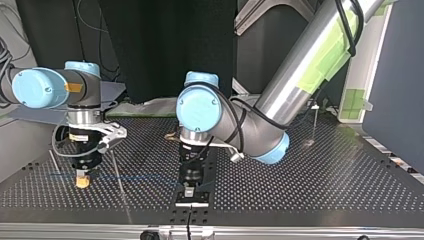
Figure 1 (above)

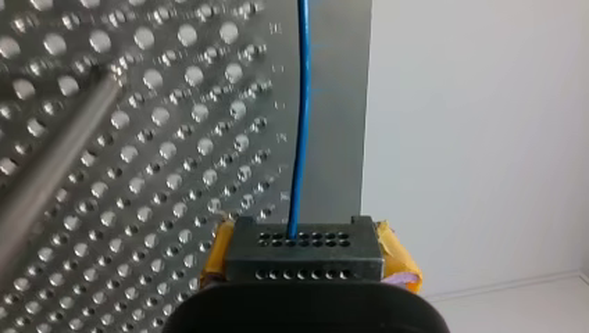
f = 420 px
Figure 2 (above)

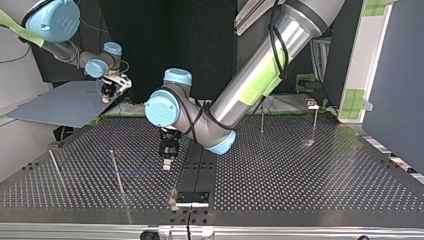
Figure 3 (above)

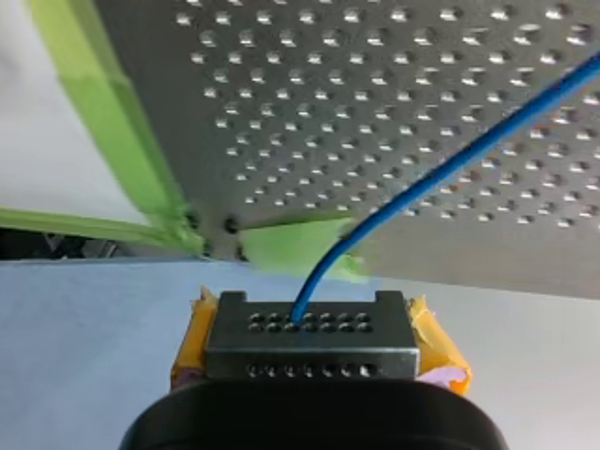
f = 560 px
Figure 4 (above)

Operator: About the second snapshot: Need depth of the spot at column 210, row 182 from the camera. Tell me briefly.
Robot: Roughly 243 mm.
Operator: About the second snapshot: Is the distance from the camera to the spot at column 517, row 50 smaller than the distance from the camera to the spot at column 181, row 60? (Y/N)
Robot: N
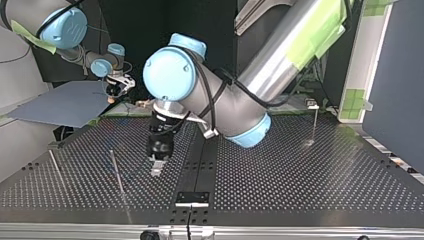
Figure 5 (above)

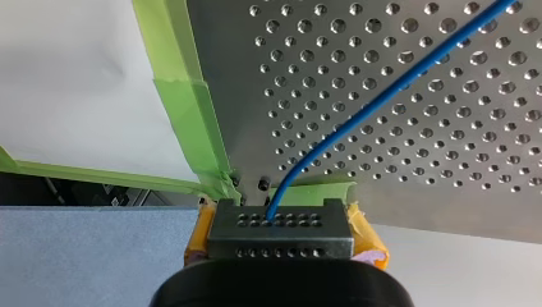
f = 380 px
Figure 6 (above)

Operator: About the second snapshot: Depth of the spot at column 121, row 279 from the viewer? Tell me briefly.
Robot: Estimated at 265 mm.
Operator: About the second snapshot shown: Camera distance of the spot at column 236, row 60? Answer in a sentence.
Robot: Its depth is about 212 mm.
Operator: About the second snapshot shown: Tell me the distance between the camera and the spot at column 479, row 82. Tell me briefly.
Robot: Roughly 993 mm from the viewpoint.
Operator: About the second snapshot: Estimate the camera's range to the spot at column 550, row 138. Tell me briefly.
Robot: About 1109 mm.
